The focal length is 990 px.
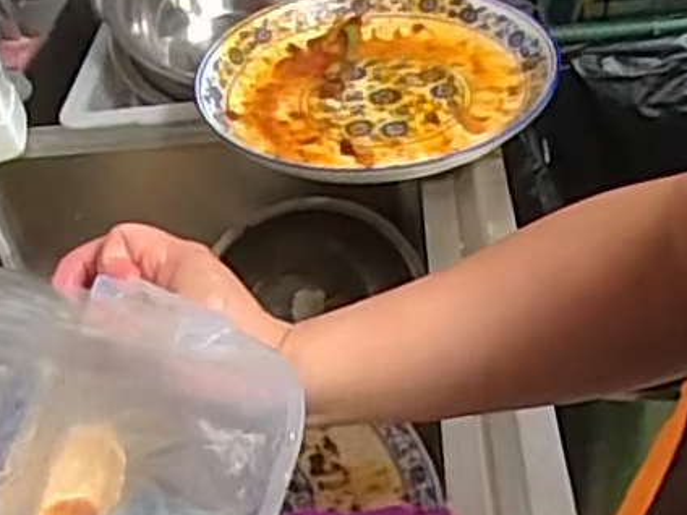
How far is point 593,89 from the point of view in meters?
1.15

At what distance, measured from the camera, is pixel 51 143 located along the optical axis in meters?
0.90

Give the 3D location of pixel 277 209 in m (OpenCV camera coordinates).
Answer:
(-0.057, -0.042, 0.846)

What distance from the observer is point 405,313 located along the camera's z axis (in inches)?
17.70

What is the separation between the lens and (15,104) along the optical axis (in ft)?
2.90

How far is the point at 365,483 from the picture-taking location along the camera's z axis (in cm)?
85.0

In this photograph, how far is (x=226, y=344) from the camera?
361 millimetres

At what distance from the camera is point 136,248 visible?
45.9 centimetres

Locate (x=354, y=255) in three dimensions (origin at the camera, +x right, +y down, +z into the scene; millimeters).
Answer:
(9, -4, 963)

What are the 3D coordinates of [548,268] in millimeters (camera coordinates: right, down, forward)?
(88, 4, 432)

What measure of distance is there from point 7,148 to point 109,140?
0.09 metres

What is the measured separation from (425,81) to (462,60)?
0.05 meters

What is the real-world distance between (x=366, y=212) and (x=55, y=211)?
11.97 inches

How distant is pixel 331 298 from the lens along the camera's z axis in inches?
37.39

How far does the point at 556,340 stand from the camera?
0.43m
